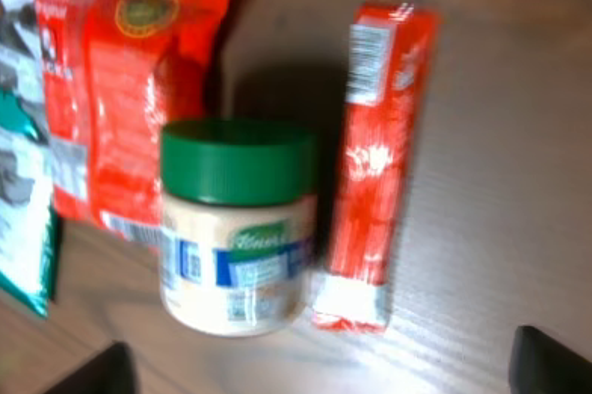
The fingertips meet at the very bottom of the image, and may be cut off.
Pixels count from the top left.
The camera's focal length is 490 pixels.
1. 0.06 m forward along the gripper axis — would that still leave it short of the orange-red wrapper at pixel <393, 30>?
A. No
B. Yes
B
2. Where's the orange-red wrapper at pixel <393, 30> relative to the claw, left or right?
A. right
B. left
A
